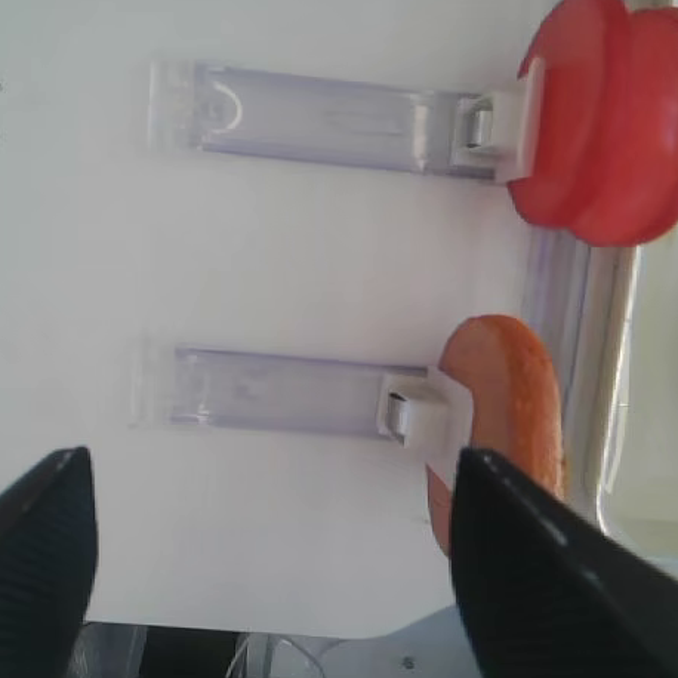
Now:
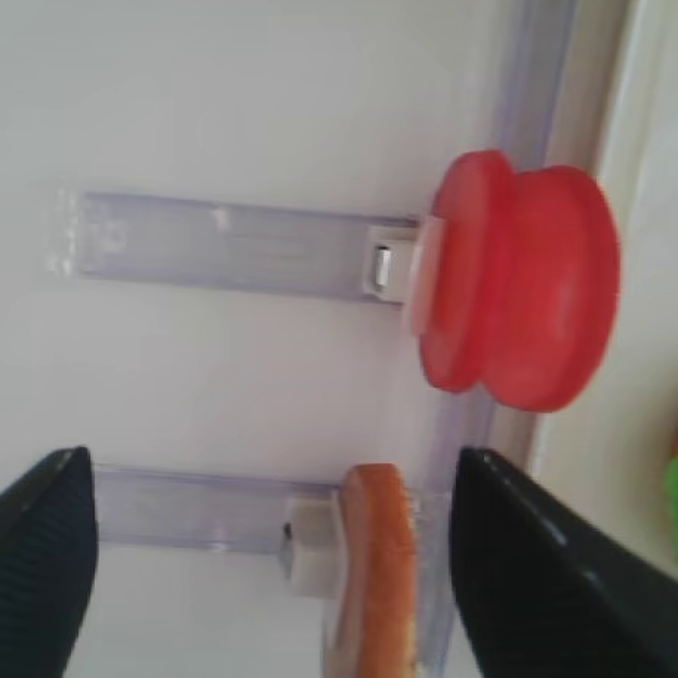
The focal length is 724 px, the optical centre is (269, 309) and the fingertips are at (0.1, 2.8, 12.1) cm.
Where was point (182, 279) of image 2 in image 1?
[286, 153]
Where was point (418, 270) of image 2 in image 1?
[527, 115]
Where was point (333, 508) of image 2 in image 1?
[434, 377]
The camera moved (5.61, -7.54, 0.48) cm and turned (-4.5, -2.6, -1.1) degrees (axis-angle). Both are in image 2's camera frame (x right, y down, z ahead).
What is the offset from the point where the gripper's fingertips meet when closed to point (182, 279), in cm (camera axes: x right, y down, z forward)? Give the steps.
Same point in image 1: (286, 153)
Lens distortion: small
Without the rotation = (286, 153) rotated by (4.5, 2.6, 1.1) degrees = (323, 93)
Disparity in y = 93 − 279 = -186 px
Pixels from centre = 93 − 309 = -216 px
Depth = (focal length × move down − pixels from centre × move ahead) ÷ disparity = (724 × (-7.54) − (-216) × 0.48) ÷ (-186) = (-5458.96 − (-103.68)) ÷ (-186) = -5355.28 ÷ (-186) = 28.8 cm
Right of the camera = (x − centre x) × depth ÷ focal length = (182 − 269) × 28.8 ÷ 724 = -3.5 cm
Down from the camera = (y − centre y) × depth ÷ focal length = (279 − 309) × 28.8 ÷ 724 = -1.2 cm
From the fingertips = (right, down, depth) − fingertips = (-3.5, -1.2, 28.8) − (0.1, 2.8, 12.1) = (-3.6, -4.0, 16.7) cm
Between the fingers? no
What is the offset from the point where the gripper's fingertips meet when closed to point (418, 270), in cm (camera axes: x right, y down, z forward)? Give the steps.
Same point in image 1: (527, 115)
Lens distortion: small
Without the rotation = (527, 115) rotated by (4.5, 2.6, 1.1) degrees = (576, 54)
Disparity in y = 54 − 270 = -216 px
Pixels from centre = 54 − 309 = -255 px
Depth = (focal length × move down − pixels from centre × move ahead) ÷ disparity = (724 × (-7.54) − (-255) × 0.48) ÷ (-216) = (-5458.96 − (-122.4)) ÷ (-216) = -5336.56 ÷ (-216) = 24.7 cm
Right of the camera = (x − centre x) × depth ÷ focal length = (418 − 269) × 24.7 ÷ 724 = 5.1 cm
Down from the camera = (y − centre y) × depth ÷ focal length = (270 − 309) × 24.7 ÷ 724 = -1.3 cm
From the fingertips = (right, down, depth) − fingertips = (5.1, -1.3, 24.7) − (0.1, 2.8, 12.1) = (5.0, -4.1, 12.6) cm
Between the fingers? no
